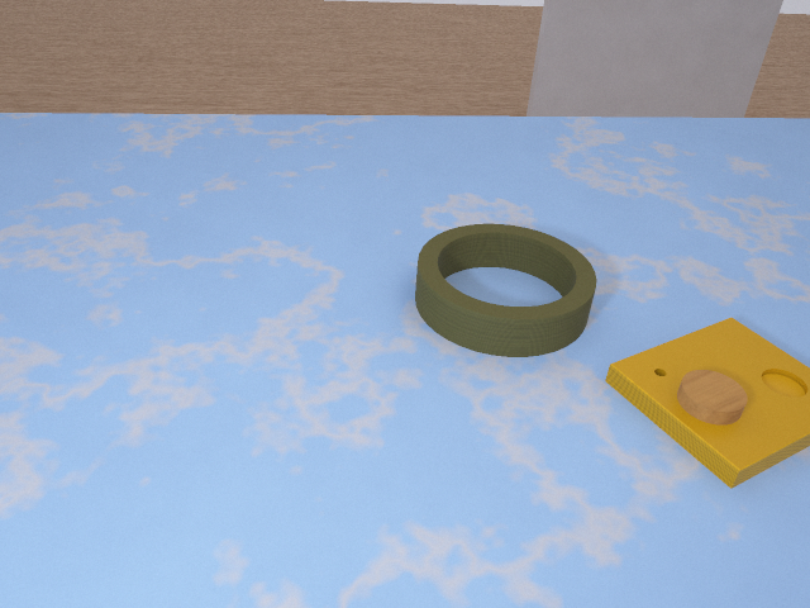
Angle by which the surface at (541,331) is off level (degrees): 90°
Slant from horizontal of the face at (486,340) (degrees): 90°
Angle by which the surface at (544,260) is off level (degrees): 90°
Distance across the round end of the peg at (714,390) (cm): 3 centimeters
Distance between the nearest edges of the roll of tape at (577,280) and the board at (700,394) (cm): 3 centimeters
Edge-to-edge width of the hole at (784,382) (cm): 2 centimeters
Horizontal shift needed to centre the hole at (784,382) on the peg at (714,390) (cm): 5 centimeters
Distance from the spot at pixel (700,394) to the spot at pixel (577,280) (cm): 9 centimeters
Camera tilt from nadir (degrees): 55°
